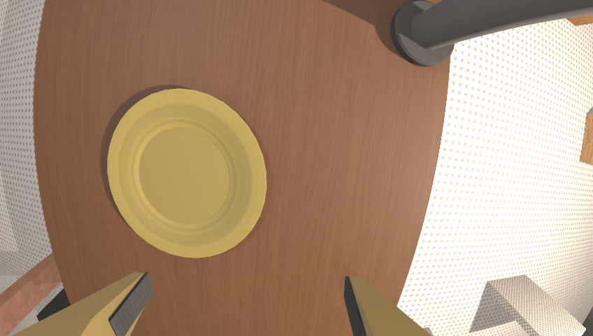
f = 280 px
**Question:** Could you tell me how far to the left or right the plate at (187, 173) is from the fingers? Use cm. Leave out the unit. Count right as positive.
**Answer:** -12.0

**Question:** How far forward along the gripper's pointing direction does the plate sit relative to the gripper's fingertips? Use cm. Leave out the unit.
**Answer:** 24.9

